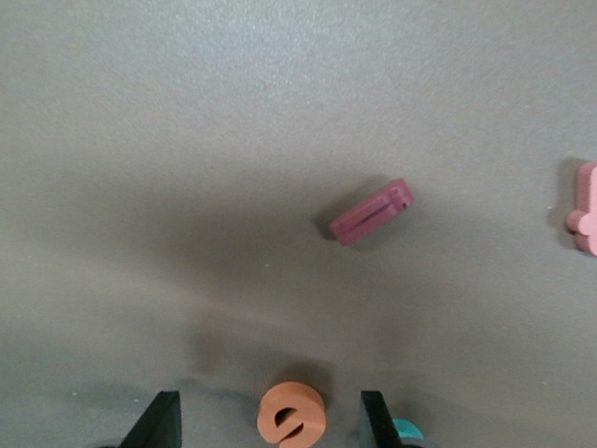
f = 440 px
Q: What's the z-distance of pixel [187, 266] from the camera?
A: Roughly 14.9 cm
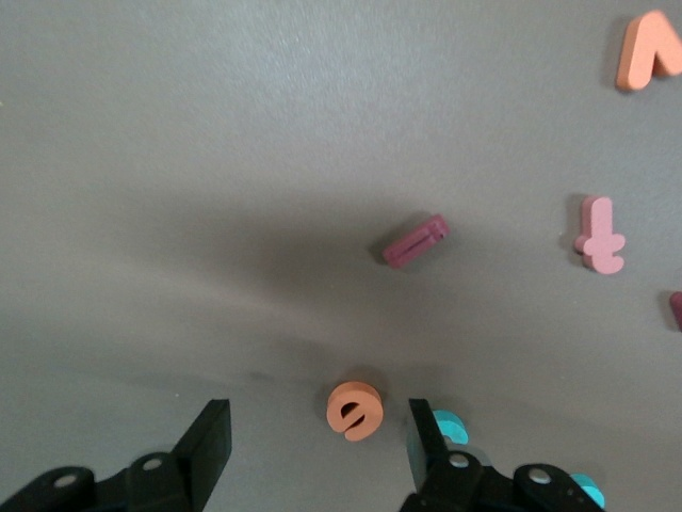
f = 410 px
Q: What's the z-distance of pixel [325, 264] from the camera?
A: Roughly 17.3 cm
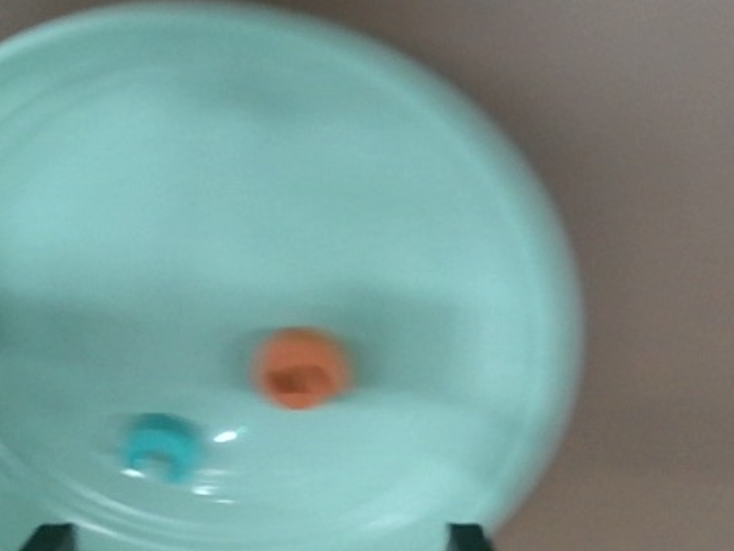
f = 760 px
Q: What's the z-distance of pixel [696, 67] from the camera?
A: Roughly 20.2 cm
